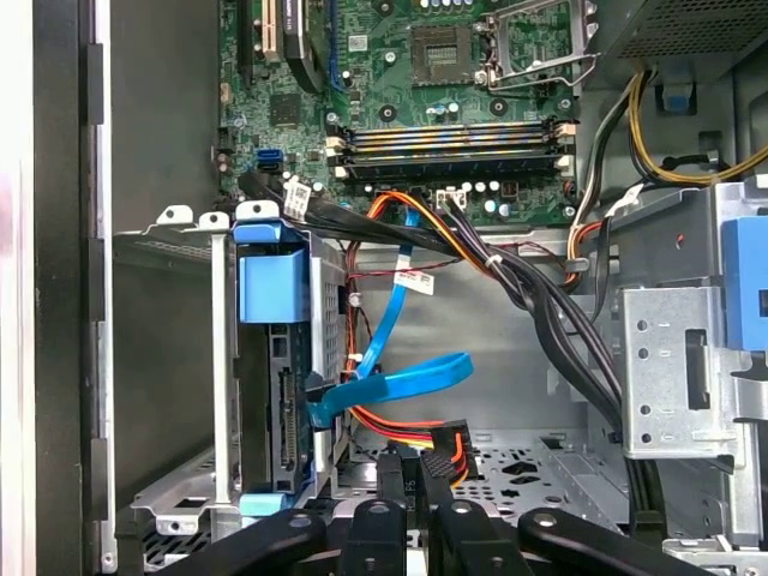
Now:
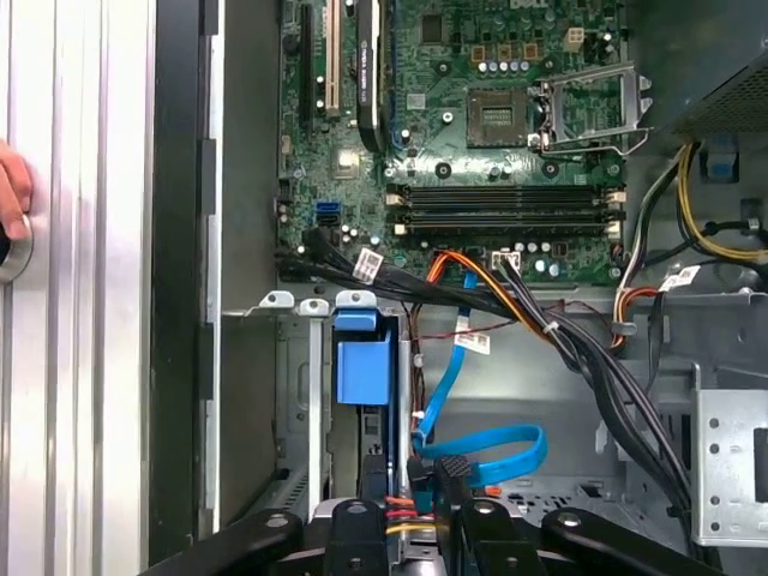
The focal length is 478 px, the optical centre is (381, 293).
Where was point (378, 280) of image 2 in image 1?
[310, 215]
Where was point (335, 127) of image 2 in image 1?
[275, 73]
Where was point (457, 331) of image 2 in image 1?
[397, 270]
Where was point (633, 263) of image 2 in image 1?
[586, 199]
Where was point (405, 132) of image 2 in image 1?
[345, 73]
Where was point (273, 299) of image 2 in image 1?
[170, 214]
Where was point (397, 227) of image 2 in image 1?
[338, 169]
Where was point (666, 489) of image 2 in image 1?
[608, 415]
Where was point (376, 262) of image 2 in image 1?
[304, 195]
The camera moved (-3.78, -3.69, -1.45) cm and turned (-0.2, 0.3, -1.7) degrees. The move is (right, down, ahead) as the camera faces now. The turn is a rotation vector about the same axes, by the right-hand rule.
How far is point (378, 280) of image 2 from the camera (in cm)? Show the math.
Same point in image 1: (310, 215)
Lens distortion: small
Without the rotation = (310, 215) rotated by (0.2, -0.3, 1.7) degrees = (310, 211)
Shift in y = 211 - 280 = -69 px
Pixels from centre = 211 - 293 = -82 px
Depth = (focal length · move down - pixels from centre · move ahead) / shift = (478 · (-3.69) - (-82) · (-1.45)) / (-69) = (-1763.82 - 118.9) / (-69) = -1882.72 / (-69) = 27.3 cm
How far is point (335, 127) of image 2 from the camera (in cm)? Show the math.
Same point in image 1: (275, 73)
Lens distortion: small
Without the rotation = (275, 73) rotated by (0.2, -0.3, 1.7) degrees = (279, 68)
Shift in y = 68 - 127 = -59 px
Pixels from centre = 68 - 293 = -225 px
Depth = (focal length · move down - pixels from centre · move ahead) / shift = (478 · (-3.69) - (-225) · (-1.45)) / (-59) = (-1763.82 - 326.25) / (-59) = -2090.07 / (-59) = 35.4 cm
